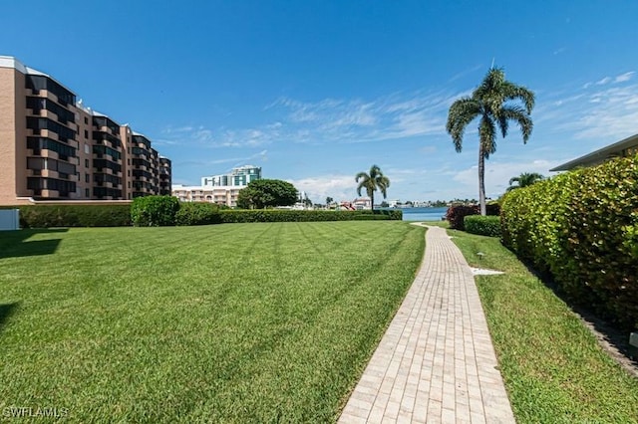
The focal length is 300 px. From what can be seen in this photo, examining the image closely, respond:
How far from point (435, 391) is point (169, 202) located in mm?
28606

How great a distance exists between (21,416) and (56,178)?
4508 cm

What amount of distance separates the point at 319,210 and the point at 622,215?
37387mm

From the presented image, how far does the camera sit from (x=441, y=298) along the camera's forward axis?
232 inches

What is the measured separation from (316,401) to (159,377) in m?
1.58

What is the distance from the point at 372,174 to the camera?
46.2 m

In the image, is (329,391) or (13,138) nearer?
(329,391)

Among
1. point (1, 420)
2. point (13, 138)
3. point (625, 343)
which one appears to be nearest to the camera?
point (1, 420)

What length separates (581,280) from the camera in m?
5.03

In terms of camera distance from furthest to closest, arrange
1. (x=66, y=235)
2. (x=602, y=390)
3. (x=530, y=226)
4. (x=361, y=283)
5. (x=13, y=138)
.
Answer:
1. (x=13, y=138)
2. (x=66, y=235)
3. (x=530, y=226)
4. (x=361, y=283)
5. (x=602, y=390)

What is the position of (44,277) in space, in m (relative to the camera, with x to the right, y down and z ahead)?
(-6.22, 1.48, 6.79)

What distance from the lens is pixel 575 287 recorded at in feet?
17.2

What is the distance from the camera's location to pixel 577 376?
9.98ft

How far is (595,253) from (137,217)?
29.2 meters

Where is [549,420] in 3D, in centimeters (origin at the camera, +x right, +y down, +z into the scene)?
(186, 169, 242)

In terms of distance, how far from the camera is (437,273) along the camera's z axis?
8.03 meters

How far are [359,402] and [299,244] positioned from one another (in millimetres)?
10545

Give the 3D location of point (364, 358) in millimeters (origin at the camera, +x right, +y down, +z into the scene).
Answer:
(520, 1685, 3434)

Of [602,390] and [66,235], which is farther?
[66,235]

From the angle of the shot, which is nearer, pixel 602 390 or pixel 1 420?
pixel 1 420

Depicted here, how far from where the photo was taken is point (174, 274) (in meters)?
7.38

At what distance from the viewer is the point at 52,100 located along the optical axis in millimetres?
35688

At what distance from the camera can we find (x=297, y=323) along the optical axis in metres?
4.33
